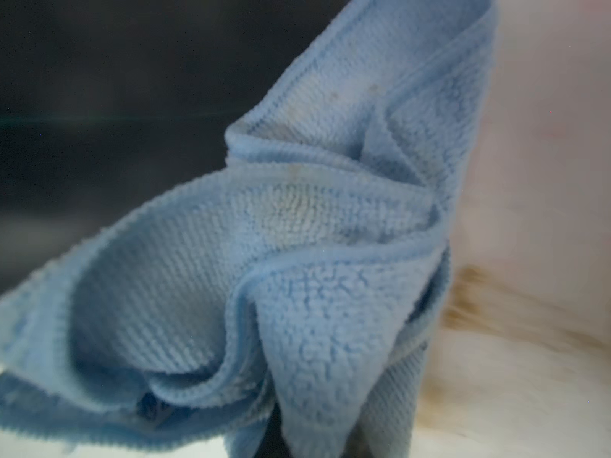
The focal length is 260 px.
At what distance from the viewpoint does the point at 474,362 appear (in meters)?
0.103

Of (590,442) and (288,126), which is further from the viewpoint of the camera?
(590,442)

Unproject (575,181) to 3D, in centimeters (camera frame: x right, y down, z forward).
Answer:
(9.8, -1.6, 9.2)

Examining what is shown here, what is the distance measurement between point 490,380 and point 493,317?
0.026 m

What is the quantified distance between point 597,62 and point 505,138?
0.037 meters

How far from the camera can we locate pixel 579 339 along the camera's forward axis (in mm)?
101

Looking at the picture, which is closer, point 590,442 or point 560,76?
point 560,76

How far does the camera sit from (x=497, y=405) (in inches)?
4.16

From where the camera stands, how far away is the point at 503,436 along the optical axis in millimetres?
108

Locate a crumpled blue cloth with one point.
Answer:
(299, 258)

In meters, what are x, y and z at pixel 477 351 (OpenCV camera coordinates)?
(0.069, 0.046, 0.102)

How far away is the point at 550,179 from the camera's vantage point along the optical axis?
0.300 ft

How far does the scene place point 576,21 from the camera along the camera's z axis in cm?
8.4

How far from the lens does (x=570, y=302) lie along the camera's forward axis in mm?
98

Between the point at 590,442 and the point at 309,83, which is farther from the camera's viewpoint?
the point at 590,442

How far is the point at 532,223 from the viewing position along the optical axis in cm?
9.4

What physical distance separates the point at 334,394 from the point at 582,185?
112mm

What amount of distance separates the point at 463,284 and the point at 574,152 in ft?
0.190
